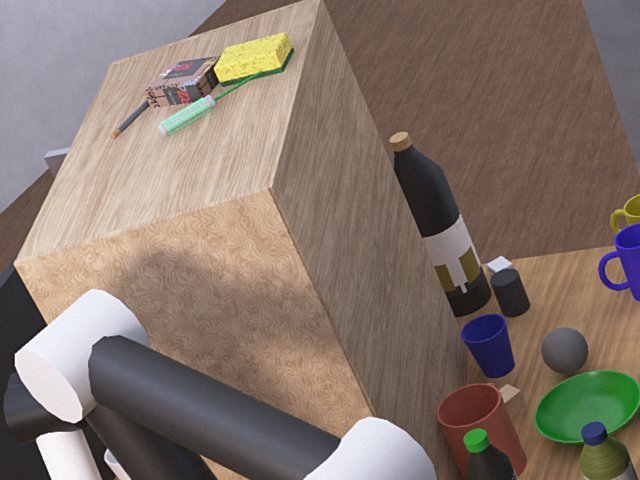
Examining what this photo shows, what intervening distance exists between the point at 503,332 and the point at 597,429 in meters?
0.402

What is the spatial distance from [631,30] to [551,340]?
180.2 centimetres

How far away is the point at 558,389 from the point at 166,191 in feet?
2.320

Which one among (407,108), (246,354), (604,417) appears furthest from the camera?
(407,108)

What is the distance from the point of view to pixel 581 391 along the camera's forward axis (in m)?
2.317

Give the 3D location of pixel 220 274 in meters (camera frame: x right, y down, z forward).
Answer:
(-0.112, 0.039, 1.875)

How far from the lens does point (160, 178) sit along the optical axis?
1943 millimetres

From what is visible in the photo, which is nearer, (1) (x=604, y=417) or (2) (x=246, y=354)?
(2) (x=246, y=354)

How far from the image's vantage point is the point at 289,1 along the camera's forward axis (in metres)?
6.803

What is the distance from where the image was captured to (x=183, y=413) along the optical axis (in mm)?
1651

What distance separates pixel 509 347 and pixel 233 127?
25.62 inches

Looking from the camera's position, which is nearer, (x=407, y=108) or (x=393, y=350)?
(x=393, y=350)

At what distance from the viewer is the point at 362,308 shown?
2028 millimetres

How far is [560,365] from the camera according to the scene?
2351 mm

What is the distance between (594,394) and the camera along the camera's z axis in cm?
230.8

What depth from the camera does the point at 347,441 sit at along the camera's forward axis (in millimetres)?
1575

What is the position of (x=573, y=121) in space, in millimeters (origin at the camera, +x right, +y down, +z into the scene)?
(764, -357, 5003)
